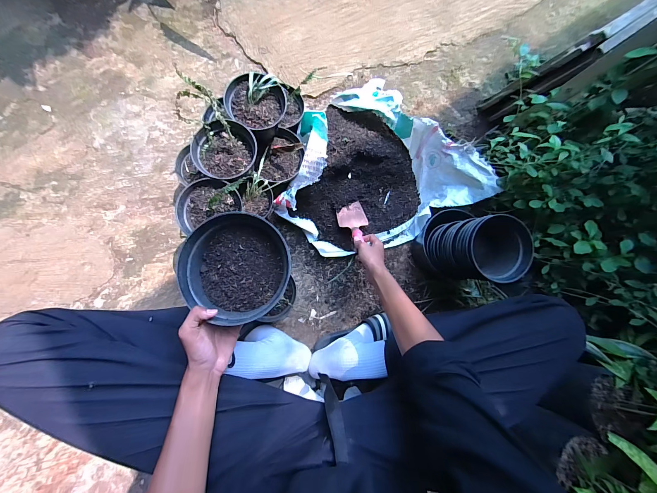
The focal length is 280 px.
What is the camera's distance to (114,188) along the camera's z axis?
2.417ft

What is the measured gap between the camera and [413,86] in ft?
2.911

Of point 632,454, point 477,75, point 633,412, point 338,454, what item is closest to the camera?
point 338,454

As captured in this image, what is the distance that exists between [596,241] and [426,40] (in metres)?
0.761

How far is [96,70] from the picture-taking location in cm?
76.3

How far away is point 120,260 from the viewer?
71.5 cm

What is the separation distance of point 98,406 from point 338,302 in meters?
0.514

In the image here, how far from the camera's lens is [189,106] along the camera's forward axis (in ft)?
2.601

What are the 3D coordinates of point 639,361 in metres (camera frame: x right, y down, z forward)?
(0.663, 0.246, 0.595)

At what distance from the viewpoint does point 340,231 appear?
769 millimetres

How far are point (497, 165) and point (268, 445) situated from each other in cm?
79.3

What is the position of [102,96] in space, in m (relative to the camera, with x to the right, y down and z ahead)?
(-0.611, -0.404, 0.754)

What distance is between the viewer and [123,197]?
0.739m

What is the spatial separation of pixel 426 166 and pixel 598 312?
526 mm

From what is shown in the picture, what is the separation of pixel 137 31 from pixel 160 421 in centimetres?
98.9

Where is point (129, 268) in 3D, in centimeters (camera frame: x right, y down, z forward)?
(-51.2, 5.6, 71.8)

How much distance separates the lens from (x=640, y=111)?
581 mm

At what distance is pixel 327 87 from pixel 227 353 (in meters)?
0.774

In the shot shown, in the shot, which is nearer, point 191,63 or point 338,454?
point 338,454

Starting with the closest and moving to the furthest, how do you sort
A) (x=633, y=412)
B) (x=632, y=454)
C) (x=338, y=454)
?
(x=338, y=454) → (x=632, y=454) → (x=633, y=412)

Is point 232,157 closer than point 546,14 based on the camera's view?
Yes

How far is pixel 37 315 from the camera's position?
408 millimetres

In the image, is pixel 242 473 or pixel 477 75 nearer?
pixel 242 473
